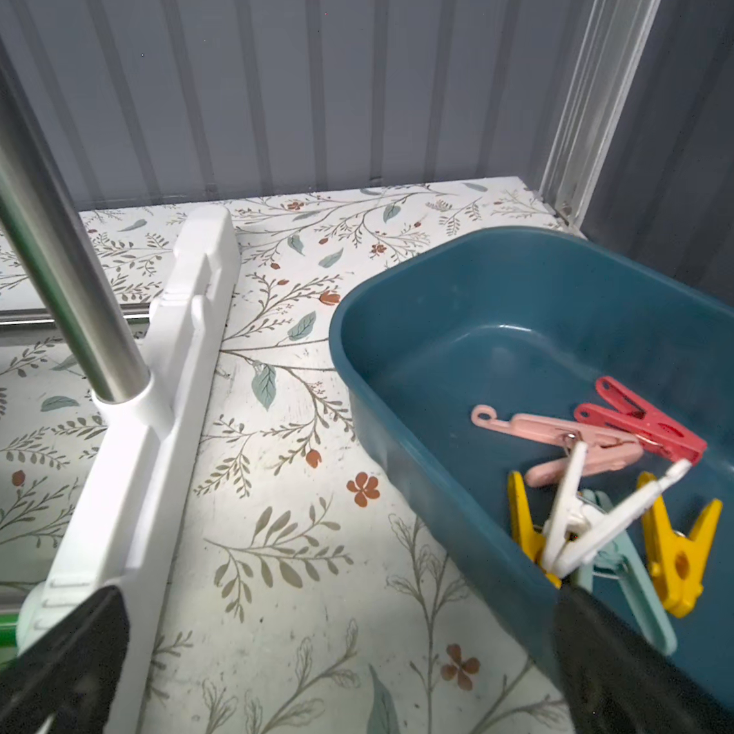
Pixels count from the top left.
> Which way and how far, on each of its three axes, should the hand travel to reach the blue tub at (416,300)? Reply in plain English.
For the tool tip to get to the blue tub at (416,300), move it 36 millimetres right, 10 millimetres up and 170 millimetres forward.
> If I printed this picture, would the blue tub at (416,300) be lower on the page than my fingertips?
No.
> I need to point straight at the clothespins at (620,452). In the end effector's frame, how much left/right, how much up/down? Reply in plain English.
The alignment correction needed for the clothespins at (620,452) in the end effector's frame is 128 millimetres right and 38 millimetres down.
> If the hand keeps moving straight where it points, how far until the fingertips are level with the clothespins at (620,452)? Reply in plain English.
The gripper's remaining advance to be level with the clothespins at (620,452) is 105 millimetres.
